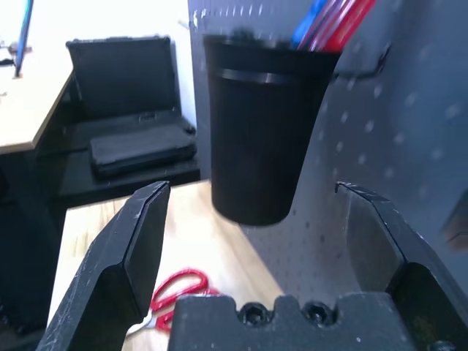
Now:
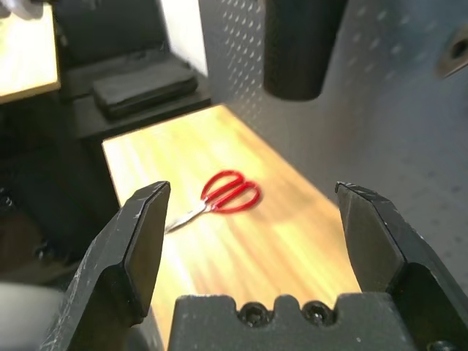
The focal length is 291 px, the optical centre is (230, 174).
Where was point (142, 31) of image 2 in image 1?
[156, 93]
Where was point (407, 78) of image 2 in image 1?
[406, 217]
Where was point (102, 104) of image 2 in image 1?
[93, 162]
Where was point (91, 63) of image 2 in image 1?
[101, 118]
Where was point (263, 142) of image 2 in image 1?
[243, 235]
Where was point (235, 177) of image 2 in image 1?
[196, 280]
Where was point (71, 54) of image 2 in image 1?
[83, 108]
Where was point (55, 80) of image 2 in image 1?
[31, 140]
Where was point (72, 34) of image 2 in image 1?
[88, 90]
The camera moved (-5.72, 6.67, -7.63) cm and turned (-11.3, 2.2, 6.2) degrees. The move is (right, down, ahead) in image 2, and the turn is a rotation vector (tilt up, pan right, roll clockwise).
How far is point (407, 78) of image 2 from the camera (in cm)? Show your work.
In image 1: (406, 217)
Lens distortion: small
Corrected for the turn = (406, 217) rotated by (11.3, -2.2, -6.2) degrees = (391, 141)
Disparity in y = 141 - 78 = 63 px
Pixels from centre = 141 - 174 = -33 px
Depth = (focal length × move down - pixels from centre × move ahead) / disparity = (291 × 6.67 - (-33) × (-7.63)) / 63 = (1940.97 - 251.79) / 63 = 1689.18 / 63 = 26.8 cm
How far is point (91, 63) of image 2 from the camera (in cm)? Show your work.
In image 1: (101, 118)
Lens distortion: small
Corrected for the turn = (101, 118) rotated by (11.3, -2.2, -6.2) degrees = (71, 70)
Disparity in x = 71 - 91 = -20 px
Pixels from centre = 71 - 230 = -159 px
Depth = (focal length × move right - pixels from centre × move ahead) / disparity = (291 × (-5.72) - (-159) × (-7.63)) / (-20) = (-1664.52 - 1213.17) / (-20) = -2877.69 / (-20) = 143.9 cm
